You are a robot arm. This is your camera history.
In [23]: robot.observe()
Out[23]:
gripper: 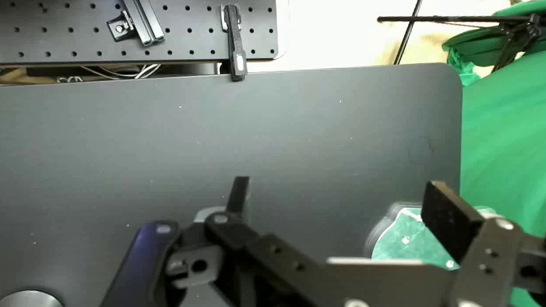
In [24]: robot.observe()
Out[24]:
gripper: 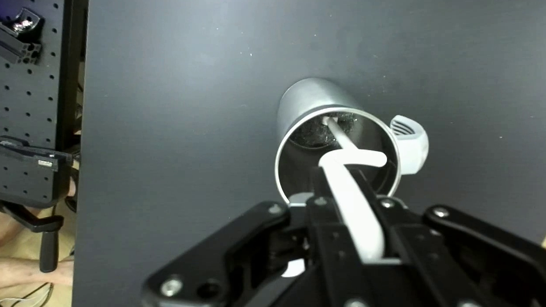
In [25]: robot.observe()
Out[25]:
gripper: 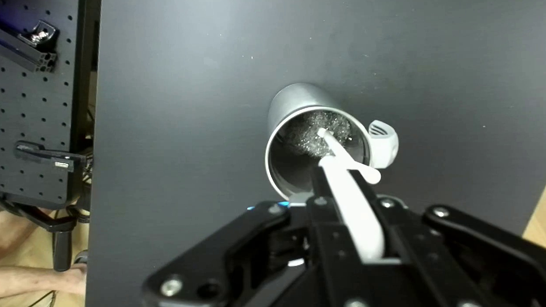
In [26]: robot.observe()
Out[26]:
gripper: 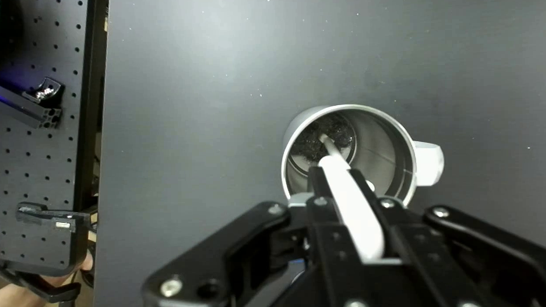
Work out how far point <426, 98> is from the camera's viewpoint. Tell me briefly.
41.2 cm, roughly.

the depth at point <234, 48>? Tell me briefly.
42.2 cm or so.

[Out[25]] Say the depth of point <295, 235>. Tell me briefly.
Roughly 12.1 cm.

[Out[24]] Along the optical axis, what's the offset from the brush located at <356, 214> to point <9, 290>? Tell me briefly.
By about 132.9 cm.

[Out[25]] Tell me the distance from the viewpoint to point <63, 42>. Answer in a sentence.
The depth is 45.1 cm.

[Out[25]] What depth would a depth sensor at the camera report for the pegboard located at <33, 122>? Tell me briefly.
Depth: 48.1 cm.

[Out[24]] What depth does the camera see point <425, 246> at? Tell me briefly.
About 9.3 cm.

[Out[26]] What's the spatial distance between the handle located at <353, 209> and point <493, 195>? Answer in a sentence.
It comes to 39.0 cm.

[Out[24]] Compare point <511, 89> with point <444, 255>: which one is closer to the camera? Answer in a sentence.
Point <444, 255> is in front.

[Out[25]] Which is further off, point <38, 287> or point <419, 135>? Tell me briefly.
Farther: point <38, 287>

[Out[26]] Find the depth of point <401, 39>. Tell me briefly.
Roughly 40.6 cm.

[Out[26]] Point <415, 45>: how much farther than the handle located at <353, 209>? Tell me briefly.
27.8 cm more distance.

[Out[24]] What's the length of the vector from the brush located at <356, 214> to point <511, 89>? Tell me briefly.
Somewhere around 41.4 cm.

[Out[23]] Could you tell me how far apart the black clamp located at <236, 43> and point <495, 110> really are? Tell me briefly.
Close to 67.6 cm.

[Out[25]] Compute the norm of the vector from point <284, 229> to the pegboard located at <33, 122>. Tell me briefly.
Just about 51.5 cm.

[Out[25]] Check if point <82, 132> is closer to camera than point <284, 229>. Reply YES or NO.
NO

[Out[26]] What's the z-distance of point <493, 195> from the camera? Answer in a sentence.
It's about 42.0 cm away.

